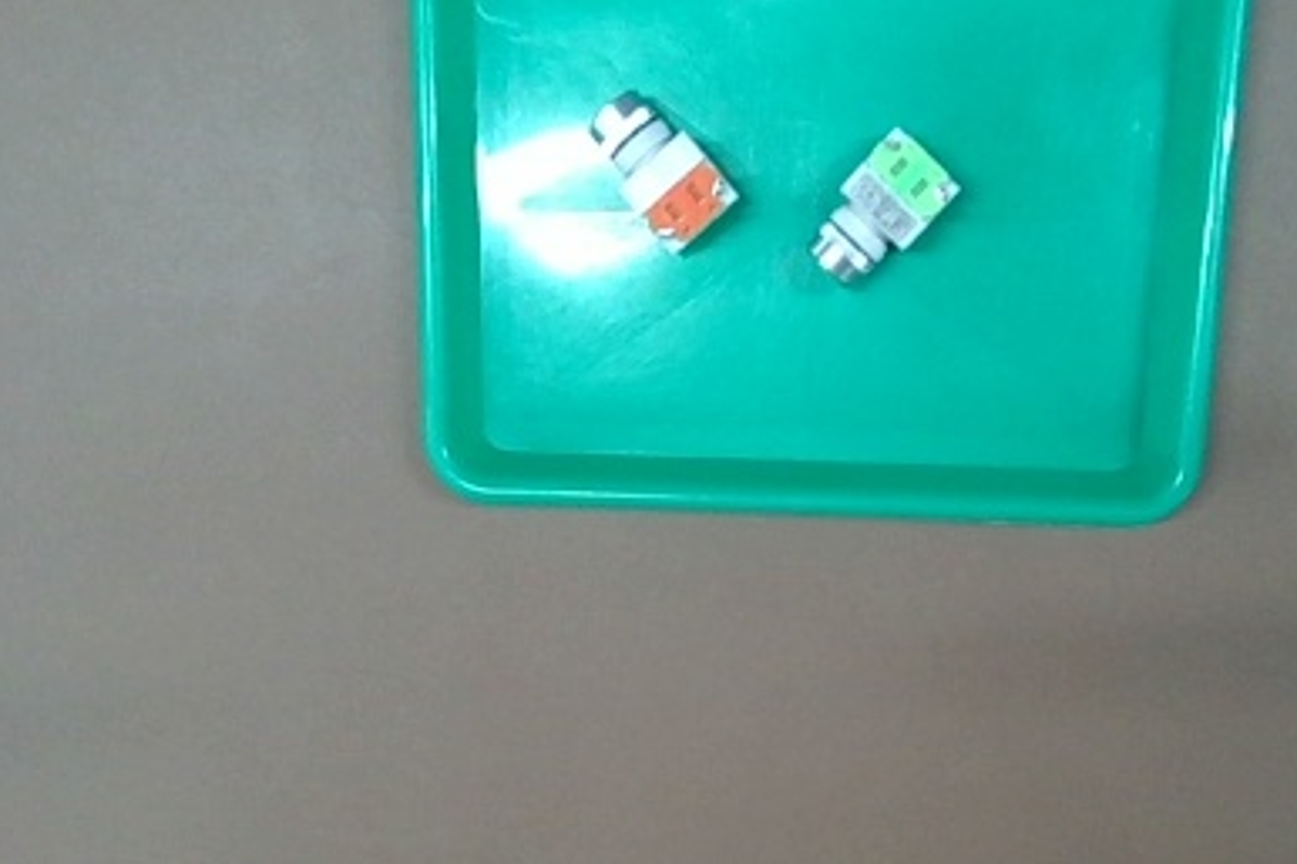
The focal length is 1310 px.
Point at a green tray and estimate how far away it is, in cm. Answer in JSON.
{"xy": [1019, 368], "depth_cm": 57.3}
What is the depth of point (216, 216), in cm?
57.6
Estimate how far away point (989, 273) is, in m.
0.56
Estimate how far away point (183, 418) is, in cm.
59.9
